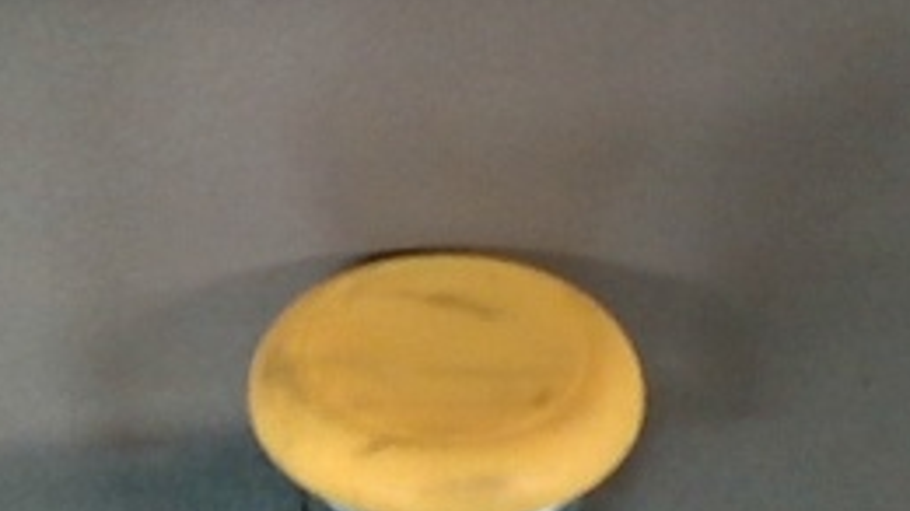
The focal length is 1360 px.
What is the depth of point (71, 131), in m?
0.140
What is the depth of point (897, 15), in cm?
13.8
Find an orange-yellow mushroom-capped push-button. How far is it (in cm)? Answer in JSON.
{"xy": [446, 393], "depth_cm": 12.1}
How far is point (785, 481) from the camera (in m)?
0.161
